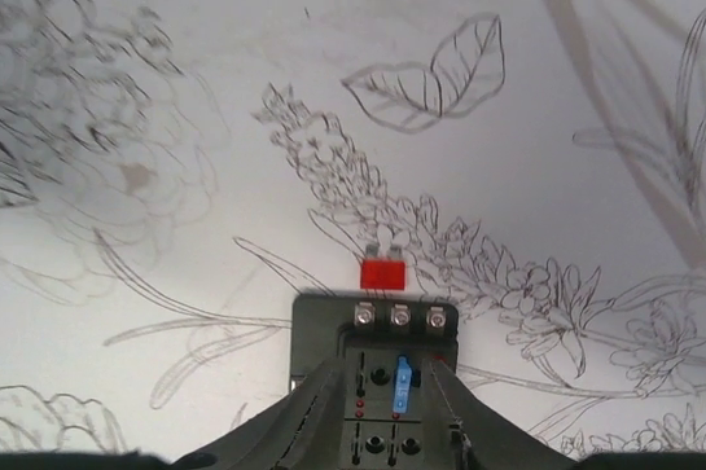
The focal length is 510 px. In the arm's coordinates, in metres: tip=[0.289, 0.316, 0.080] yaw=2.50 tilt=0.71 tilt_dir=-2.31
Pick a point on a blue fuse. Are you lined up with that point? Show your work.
Blue fuse: pixel (404, 372)
Where the gripper would land if lowered vertically: (364, 328)
Gap right in the image ≈ 0.016 m
Gap up in the image ≈ -0.016 m
Image right, in the arm's axes = (cos(yaw), sin(yaw)) = (cos(2.50), sin(2.50)) = (-0.801, 0.598)
Image up, in the arm's axes = (-sin(yaw), cos(yaw)) = (-0.598, -0.801)
Move = gap right · image right + gap up · image up = 0.016 · (-0.801, 0.598) + (-0.016) · (-0.598, -0.801) = (-0.003, 0.022) m
Goal = tip + move = (0.289, 0.316) + (-0.003, 0.022) = (0.286, 0.338) m
Distance to move = √((-0.003)² + 0.022²) = 0.022 m
Lined up (within 0.02 m)? 0.022 ≥ 0.02, so no
